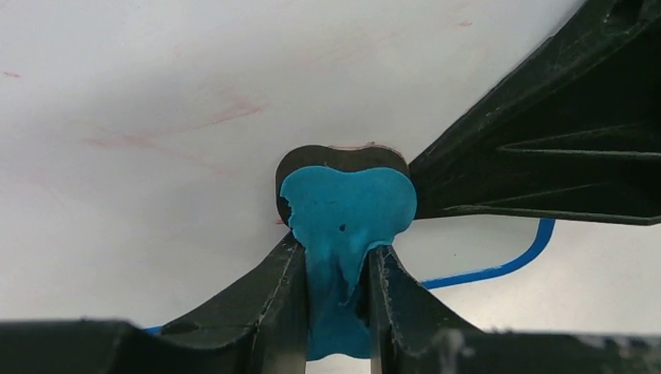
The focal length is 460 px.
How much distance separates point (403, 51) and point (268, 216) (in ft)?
0.23

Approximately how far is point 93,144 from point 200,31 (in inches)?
1.92

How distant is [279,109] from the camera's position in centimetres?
12.8

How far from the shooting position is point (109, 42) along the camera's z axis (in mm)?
115

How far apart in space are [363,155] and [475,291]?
0.707 ft

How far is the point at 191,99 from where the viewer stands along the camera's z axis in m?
0.13

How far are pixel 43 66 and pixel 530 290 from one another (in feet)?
1.03

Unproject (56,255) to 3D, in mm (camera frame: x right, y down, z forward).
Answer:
(-92, 23, 158)

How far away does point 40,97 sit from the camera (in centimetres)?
12.4

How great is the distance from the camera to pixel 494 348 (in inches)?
1.27

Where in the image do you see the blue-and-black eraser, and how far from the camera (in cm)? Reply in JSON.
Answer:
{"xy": [346, 216], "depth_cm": 12.4}

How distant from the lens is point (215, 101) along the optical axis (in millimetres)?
126

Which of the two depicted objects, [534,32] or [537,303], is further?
[537,303]

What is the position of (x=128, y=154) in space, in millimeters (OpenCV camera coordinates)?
(-59, -9, 137)

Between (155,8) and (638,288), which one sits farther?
(638,288)

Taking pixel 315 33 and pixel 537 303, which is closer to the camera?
pixel 315 33

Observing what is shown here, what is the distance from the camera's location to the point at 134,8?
0.11 m

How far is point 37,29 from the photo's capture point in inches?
4.46
